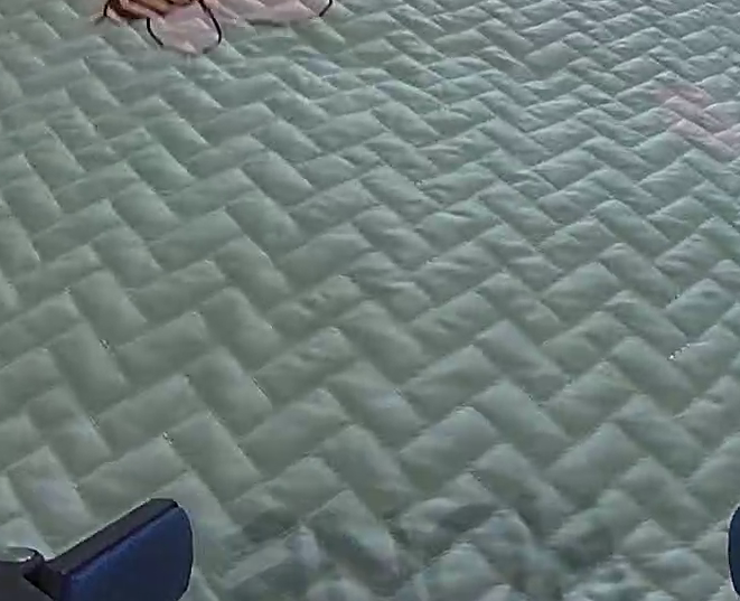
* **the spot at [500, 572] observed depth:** 20.9 cm
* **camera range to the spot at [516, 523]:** 21.9 cm
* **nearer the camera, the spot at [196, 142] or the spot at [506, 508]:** the spot at [506, 508]
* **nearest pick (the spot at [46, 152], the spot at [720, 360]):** the spot at [720, 360]
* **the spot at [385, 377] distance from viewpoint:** 24.4 cm
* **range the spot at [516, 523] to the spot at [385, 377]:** 5.7 cm
